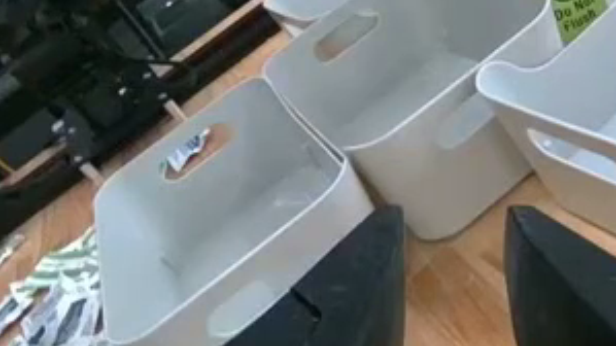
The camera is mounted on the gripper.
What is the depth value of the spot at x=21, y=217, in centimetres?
75.1 centimetres
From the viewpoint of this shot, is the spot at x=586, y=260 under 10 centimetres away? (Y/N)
Y
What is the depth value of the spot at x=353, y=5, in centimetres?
48.7 centimetres
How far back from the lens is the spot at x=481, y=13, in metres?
0.418 metres
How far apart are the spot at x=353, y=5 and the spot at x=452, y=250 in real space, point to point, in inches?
8.5 inches
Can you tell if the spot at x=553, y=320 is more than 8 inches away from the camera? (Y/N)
N
